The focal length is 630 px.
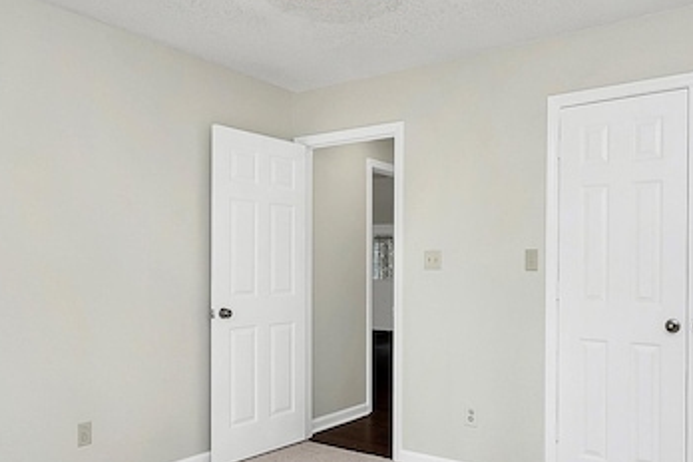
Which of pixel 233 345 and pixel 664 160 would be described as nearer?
pixel 664 160

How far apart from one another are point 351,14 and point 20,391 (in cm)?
240

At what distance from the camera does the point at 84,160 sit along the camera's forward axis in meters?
3.32

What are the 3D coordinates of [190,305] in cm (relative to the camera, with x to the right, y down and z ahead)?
(-93, 46, 380)

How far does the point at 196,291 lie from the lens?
384 centimetres

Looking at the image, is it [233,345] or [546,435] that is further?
[233,345]

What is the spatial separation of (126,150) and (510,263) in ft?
7.19

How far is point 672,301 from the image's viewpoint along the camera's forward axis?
9.61ft

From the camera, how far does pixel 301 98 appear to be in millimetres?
4597

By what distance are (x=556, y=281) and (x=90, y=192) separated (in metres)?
2.48

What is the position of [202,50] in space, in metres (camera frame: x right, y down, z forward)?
(-0.83, -1.04, 3.82)

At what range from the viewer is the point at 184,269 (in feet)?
12.4

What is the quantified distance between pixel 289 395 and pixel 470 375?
4.32 feet

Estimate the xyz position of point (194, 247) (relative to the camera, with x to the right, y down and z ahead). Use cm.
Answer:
(-91, 11, 385)

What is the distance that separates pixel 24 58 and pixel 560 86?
266cm

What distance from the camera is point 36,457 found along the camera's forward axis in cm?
301

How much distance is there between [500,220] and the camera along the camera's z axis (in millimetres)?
3537

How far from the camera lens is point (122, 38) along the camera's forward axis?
3530 millimetres

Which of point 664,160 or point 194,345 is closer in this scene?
point 664,160

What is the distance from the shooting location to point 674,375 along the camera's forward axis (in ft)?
9.53

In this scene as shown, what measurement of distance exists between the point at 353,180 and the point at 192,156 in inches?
62.7
